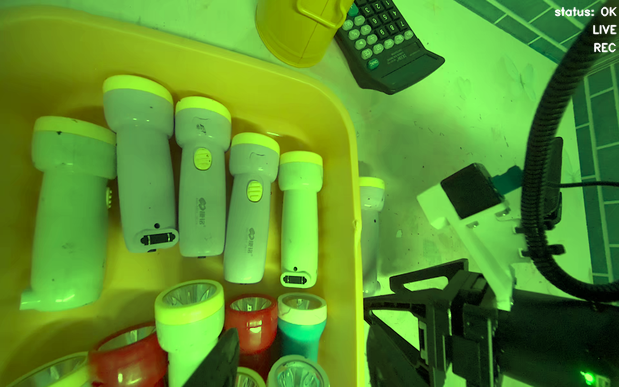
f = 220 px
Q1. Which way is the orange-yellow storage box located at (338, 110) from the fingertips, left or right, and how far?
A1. Right by 3.1 cm

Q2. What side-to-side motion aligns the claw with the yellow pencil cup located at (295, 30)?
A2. Left by 0.7 cm

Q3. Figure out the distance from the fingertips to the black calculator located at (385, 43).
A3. 32.8 cm

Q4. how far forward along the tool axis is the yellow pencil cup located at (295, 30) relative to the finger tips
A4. 20.2 cm

